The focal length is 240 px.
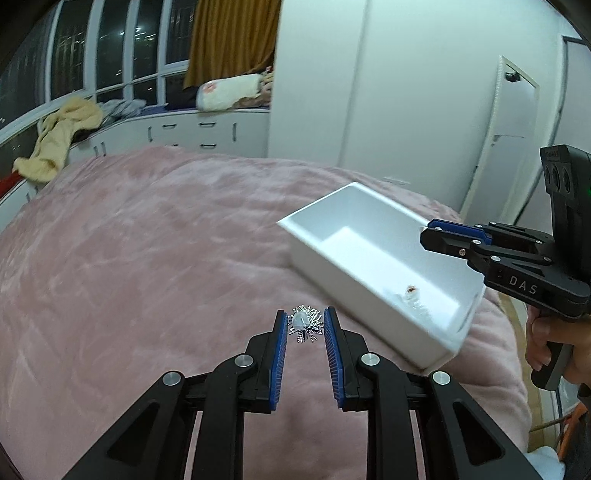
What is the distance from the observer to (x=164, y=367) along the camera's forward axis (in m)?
0.236

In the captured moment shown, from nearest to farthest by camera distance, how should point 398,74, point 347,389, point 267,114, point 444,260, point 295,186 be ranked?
1. point 347,389
2. point 444,260
3. point 295,186
4. point 398,74
5. point 267,114

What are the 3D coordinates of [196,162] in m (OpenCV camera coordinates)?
(-0.316, -0.254, 0.682)

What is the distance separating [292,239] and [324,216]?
85 millimetres

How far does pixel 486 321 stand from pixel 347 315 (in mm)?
256

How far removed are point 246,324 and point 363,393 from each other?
0.262 m

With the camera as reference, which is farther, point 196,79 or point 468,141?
point 196,79

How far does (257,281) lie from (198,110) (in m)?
1.526

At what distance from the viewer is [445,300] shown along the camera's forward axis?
1.114ft

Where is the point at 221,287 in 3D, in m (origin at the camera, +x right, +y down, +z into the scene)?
(-0.114, 0.071, 0.344)

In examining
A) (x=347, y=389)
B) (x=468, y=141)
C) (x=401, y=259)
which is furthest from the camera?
(x=468, y=141)

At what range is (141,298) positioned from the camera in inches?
11.88

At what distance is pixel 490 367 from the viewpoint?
22.0cm

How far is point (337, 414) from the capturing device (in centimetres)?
20.9

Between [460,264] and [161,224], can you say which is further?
[161,224]

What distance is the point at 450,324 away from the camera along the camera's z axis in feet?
0.999

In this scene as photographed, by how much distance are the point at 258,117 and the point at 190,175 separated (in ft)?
3.251

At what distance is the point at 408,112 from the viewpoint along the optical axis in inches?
40.48

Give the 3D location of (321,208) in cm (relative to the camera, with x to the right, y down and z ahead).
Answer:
(4.2, -5.3, 39.1)

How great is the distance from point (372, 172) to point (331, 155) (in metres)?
0.300

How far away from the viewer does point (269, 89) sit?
4.231 ft

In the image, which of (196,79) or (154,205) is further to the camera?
(196,79)

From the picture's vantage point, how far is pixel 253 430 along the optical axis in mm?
191
